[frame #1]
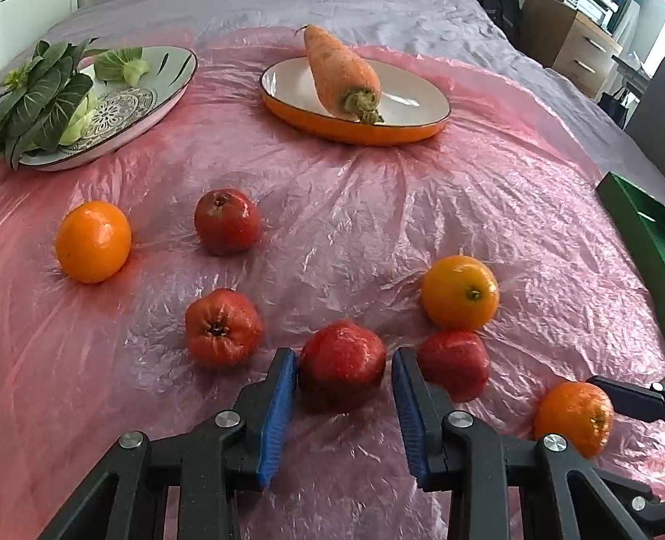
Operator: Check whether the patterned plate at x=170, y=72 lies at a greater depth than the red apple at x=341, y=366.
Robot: Yes.
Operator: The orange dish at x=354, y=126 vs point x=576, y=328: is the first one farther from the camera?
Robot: Yes.
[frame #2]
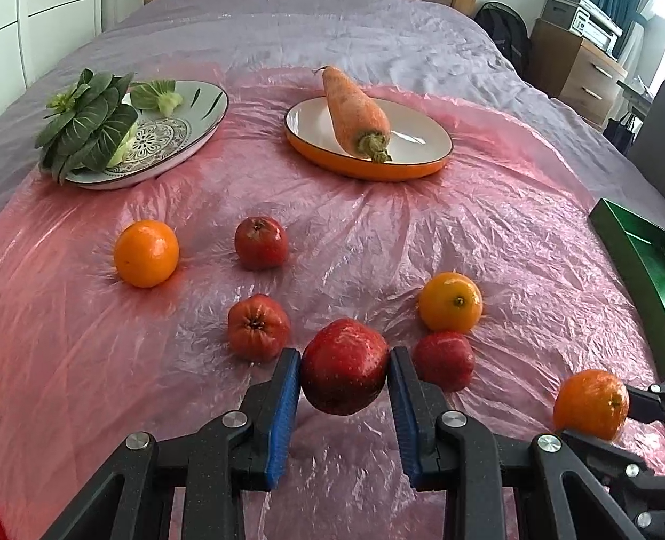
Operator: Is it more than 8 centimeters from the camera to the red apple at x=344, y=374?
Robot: Yes.
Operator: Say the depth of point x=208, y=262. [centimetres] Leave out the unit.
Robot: 18.9
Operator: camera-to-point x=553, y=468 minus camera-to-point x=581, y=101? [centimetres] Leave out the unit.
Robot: -113.5
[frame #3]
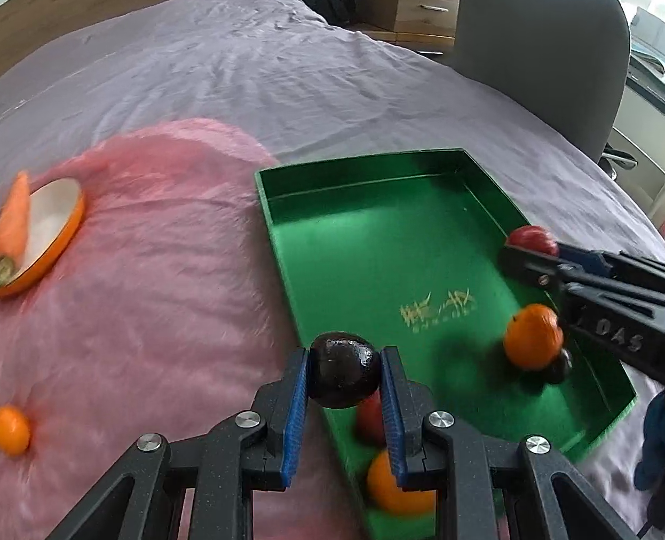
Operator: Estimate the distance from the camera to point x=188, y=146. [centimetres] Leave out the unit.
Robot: 29.3
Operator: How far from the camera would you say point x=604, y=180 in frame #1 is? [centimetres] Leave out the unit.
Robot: 25.9
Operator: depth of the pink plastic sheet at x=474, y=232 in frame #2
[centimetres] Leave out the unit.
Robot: 22.1
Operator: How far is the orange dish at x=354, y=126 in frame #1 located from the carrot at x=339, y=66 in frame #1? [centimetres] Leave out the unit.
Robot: 5.6
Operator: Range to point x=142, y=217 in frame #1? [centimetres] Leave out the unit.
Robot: 15.6
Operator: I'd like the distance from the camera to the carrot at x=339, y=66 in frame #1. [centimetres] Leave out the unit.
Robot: 21.4
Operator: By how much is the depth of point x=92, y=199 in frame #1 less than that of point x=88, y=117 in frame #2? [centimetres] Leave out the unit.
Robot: 3.8
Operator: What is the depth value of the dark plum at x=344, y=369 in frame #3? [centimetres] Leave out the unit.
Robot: 10.7
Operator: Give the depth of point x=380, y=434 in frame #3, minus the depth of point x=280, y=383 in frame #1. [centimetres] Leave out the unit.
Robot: 6.2
